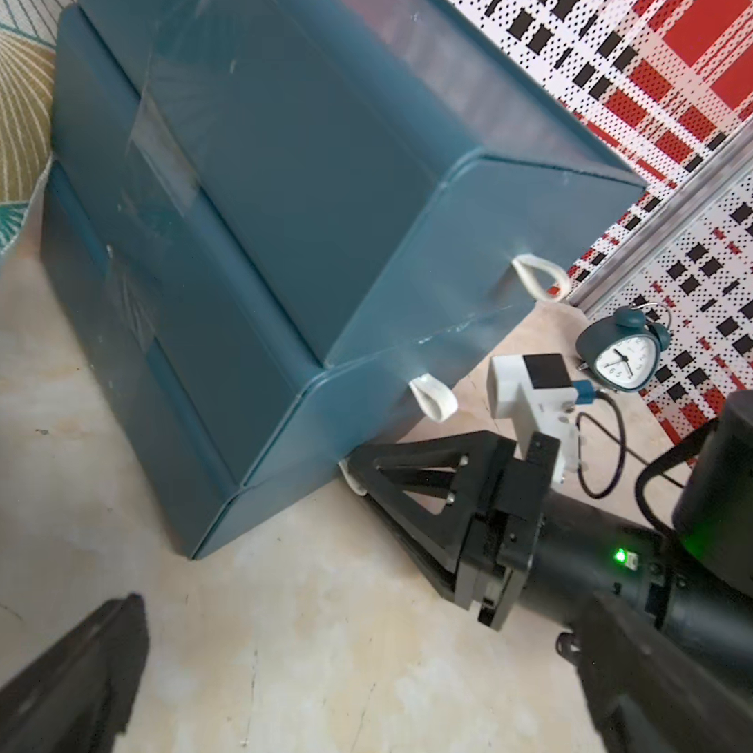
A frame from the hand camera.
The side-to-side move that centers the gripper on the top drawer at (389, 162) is 0.7 centimeters to the right.
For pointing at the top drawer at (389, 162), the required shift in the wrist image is up.
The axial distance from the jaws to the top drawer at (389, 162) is 5.4 centimeters.
